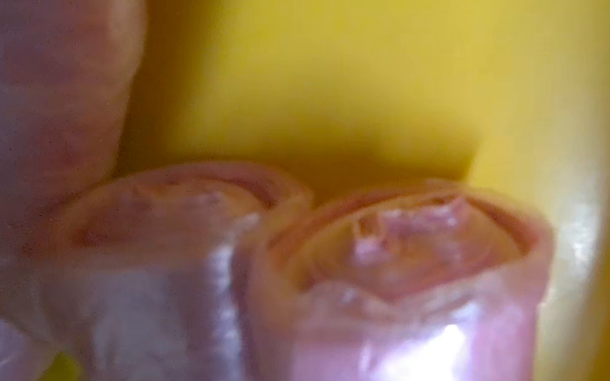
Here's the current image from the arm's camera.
What's the camera's distance to the spot at pixel (x=551, y=22)? Reply in plain English. -> I'd say 7.2 cm.
Estimate the camera's range to the spot at pixel (x=482, y=97). Reply in plain English. -> 8.2 cm from the camera.
Along the viewing direction, how far away is the spot at pixel (x=29, y=354)? Reply in plain English. -> I'd say 10.0 cm.
What's the camera's distance to the spot at pixel (x=600, y=56)? Reply in plain English. -> Its depth is about 7.2 cm.
Roughly how far is the spot at pixel (x=225, y=22) from the spot at pixel (x=428, y=71) in the actual scene? Reply in plain English. -> Roughly 4.2 cm.
I need the actual distance from the spot at pixel (x=482, y=97) to the spot at pixel (x=8, y=34), not the on-screen one. Reply in plain English. -> About 7.9 cm.
Has the spot at pixel (x=8, y=34) got more than 20 cm of space between it and the camera? Answer yes or no. -> no
